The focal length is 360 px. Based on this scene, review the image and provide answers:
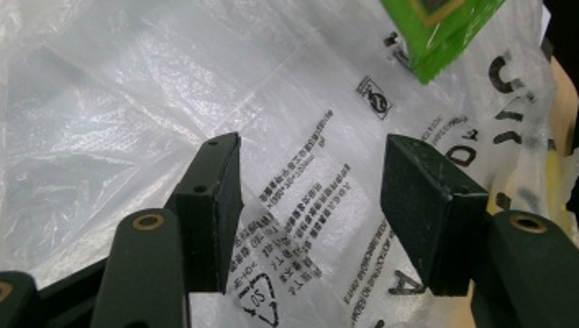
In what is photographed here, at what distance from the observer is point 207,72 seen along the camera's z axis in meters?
0.147

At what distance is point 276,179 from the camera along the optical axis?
153 millimetres

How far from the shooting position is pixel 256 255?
0.136 m

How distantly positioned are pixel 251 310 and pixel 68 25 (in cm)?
12.0

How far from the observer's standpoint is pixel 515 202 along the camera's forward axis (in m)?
0.209

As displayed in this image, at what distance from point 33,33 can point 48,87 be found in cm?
1.9

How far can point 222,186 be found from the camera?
0.261 feet

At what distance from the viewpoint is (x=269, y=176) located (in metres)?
0.151

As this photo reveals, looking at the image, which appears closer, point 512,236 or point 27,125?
point 512,236

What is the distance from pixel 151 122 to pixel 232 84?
0.131 ft

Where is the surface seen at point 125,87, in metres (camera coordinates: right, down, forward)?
(-0.060, -0.028, 0.126)

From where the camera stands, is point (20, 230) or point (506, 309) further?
point (20, 230)

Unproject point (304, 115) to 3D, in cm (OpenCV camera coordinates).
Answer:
(0.7, -2.3, 16.8)

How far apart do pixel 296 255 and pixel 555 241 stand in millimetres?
94

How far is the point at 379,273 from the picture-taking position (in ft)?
0.535

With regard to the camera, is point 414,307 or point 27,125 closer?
point 27,125

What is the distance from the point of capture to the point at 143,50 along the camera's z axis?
0.440 ft
